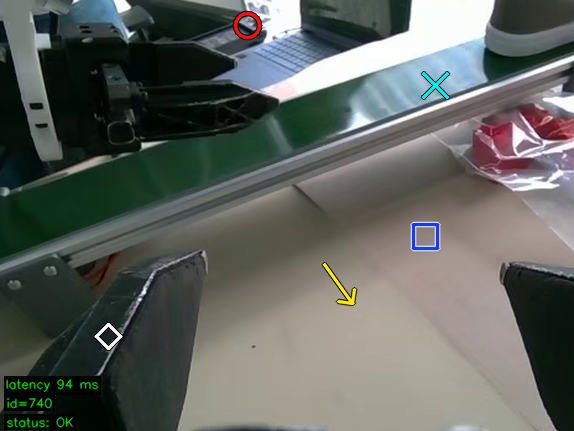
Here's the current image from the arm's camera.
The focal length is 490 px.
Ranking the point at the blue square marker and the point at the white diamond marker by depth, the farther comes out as the point at the blue square marker.
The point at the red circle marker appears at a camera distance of 1007 millimeters.
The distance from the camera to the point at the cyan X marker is 390 millimeters.
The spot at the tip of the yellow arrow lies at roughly 323 millimeters from the camera.
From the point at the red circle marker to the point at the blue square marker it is 780 millimeters.
